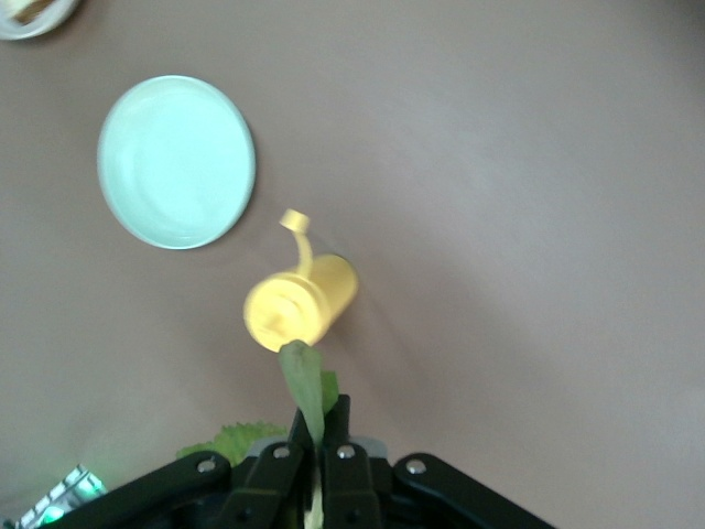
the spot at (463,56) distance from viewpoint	0.438 m
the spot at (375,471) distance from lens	0.115 m
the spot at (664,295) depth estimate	0.426 m
